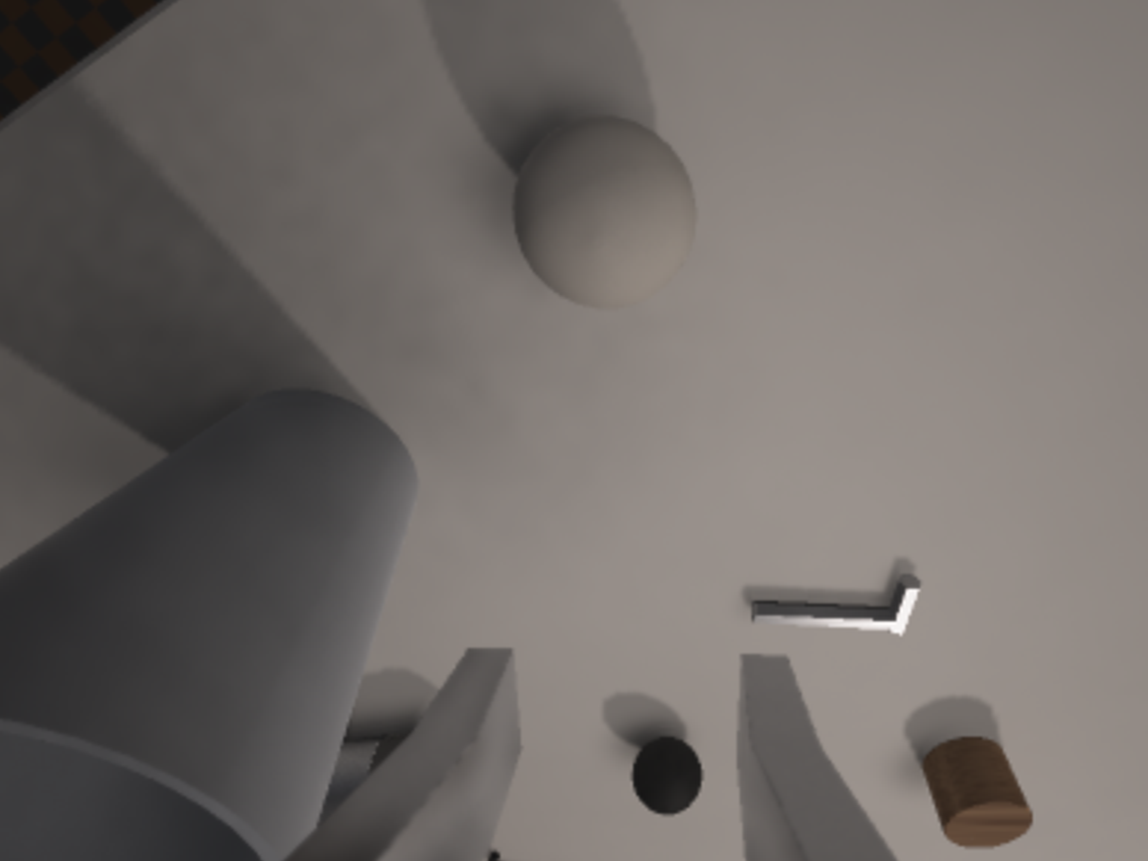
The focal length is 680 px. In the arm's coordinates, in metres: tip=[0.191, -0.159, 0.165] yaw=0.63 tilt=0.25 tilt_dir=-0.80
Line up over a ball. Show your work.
Ball: at (605, 211)
Going straight down, the gripper lands at: (642, 423)
Offset right in the image ~ -0.005 m
Offset up in the image ~ 0.070 m
Image right, in the arm's axes = (cos(yaw), sin(yaw)) = (cos(0.63), sin(0.63)) = (0.808, 0.589)
Image up, in the arm's axes = (-sin(yaw), cos(yaw)) = (-0.589, 0.808)
Move = offset right * image right + offset up * image up = -0.005 * (0.808, 0.589) + 0.070 * (-0.589, 0.808) = (-0.045, 0.054) m
Goal = tip + move = (0.191, -0.159) + (-0.045, 0.054) = (0.146, -0.105) m
Length of the move = sqrt((-0.045)**2 + 0.054**2) = 0.070 m
Lined up already (within 0.02 m)? 0.070 >= 0.02, so no
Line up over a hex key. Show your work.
Hex key: at (841, 610)
Going straight down, the gripper lands at: (642, 423)
Offset right in the image ~ 0.067 m
Offset up in the image ~ -0.074 m
Image right, in the arm's axes = (cos(yaw), sin(yaw)) = (cos(0.63), sin(0.63)) = (0.808, 0.589)
Image up, in the arm's axes = (-sin(yaw), cos(yaw)) = (-0.589, 0.808)
Move = offset right * image right + offset up * image up = 0.067 * (0.808, 0.589) + (-0.074) * (-0.589, 0.808) = (0.098, -0.020) m
Goal = tip + move = (0.191, -0.159) + (0.098, -0.020) = (0.289, -0.179) m
Length of the move = sqrt(0.098**2 + (-0.020)**2) = 0.100 m
Lined up already (within 0.02 m)? 0.100 >= 0.02, so no
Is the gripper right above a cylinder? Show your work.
Cylinder: at (974, 794)
Going straight down, the gripper lands at: (642, 423)
Offset right in the image ~ 0.125 m
Offset up in the image ~ -0.154 m
Image right, in the arm's axes = (cos(yaw), sin(yaw)) = (cos(0.63), sin(0.63)) = (0.808, 0.589)
Image up, in the arm's axes = (-sin(yaw), cos(yaw)) = (-0.589, 0.808)
Move = offset right * image right + offset up * image up = 0.125 * (0.808, 0.589) + (-0.154) * (-0.589, 0.808) = (0.192, -0.051) m
Goal = tip + move = (0.191, -0.159) + (0.192, -0.051) = (0.383, -0.210) m
Length of the move = sqrt(0.192**2 + (-0.051)**2) = 0.199 m
Lined up (within 0.02 m)? 0.199 >= 0.02, so no
